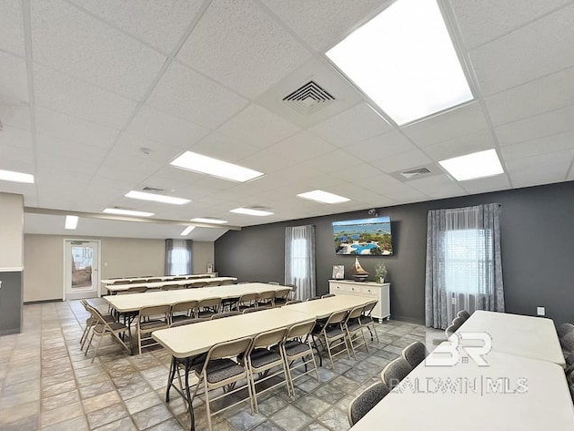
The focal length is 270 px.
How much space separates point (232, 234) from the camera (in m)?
11.1

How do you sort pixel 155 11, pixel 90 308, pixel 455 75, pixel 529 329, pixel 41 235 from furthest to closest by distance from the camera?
pixel 41 235, pixel 90 308, pixel 529 329, pixel 455 75, pixel 155 11

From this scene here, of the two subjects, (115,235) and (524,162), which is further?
(115,235)

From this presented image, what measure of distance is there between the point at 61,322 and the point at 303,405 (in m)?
6.03

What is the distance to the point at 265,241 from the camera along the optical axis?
9.60 metres

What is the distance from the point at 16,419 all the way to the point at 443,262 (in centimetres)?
618

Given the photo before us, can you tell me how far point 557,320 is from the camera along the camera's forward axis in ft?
13.8

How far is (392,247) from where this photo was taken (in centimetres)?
612

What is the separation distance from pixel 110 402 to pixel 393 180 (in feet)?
14.2

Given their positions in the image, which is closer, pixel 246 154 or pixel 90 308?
pixel 246 154

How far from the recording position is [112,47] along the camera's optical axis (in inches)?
56.9

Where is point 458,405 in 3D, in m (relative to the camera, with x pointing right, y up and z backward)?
(0.87, -0.95, -1.38)

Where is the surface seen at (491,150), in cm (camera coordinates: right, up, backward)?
(218, 69, -291)

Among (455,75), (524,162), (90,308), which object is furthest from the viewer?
(90,308)

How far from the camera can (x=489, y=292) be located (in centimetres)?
470

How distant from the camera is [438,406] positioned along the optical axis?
4.45ft

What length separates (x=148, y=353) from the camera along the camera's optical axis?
158 inches

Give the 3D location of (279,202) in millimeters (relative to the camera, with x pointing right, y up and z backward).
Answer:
(-152, 272, -5845)

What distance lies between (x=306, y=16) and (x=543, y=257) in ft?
17.4

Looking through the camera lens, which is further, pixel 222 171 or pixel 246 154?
pixel 222 171

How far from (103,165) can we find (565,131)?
4.86m

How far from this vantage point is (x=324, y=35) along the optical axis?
138 centimetres

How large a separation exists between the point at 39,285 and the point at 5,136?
312 inches
